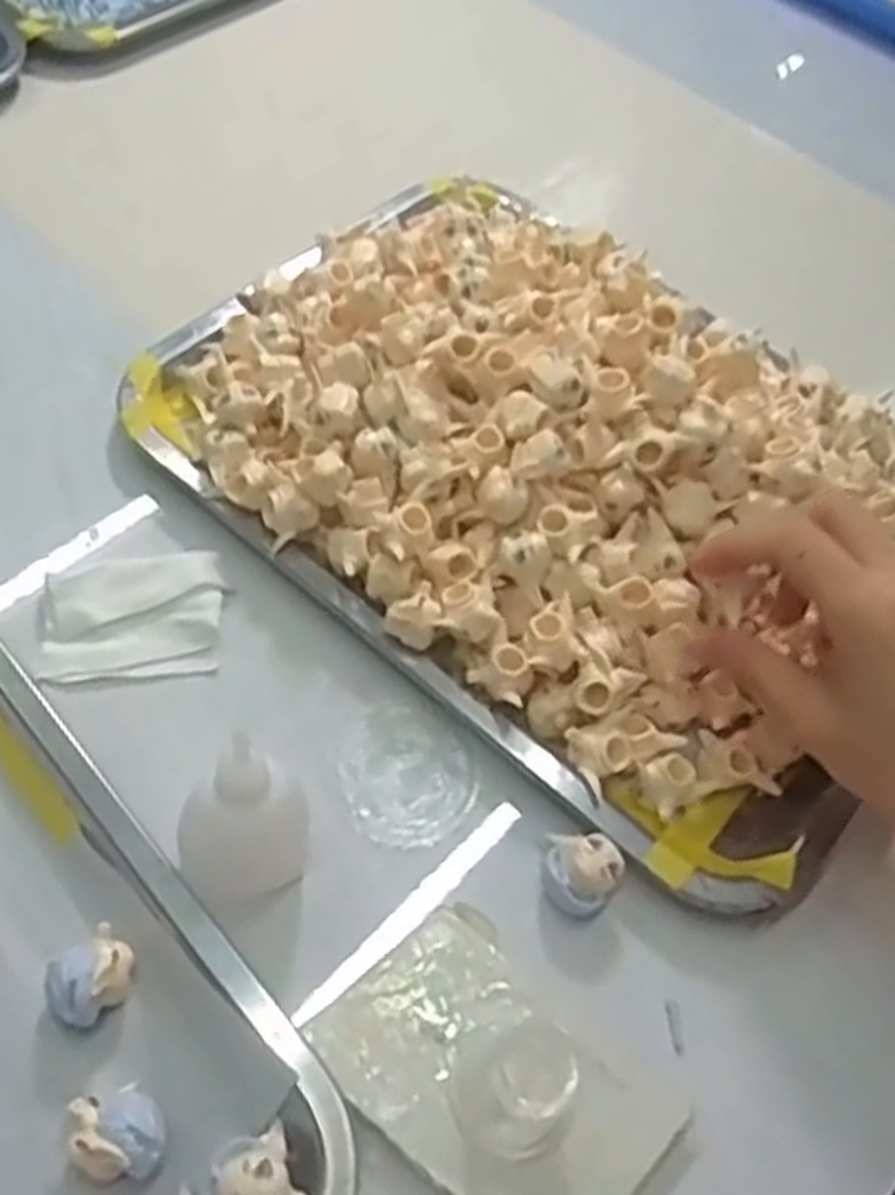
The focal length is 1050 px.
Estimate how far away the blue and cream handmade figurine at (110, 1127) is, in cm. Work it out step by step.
Edges: (131, 1083), (131, 1179)
True span ≈ 2.8 cm
Span in the image = 1179 - 1083 = 96 px
Distance from the camera = focal length * true span / span in the image = 1050 * 2.8 / 96 = 30.6 cm
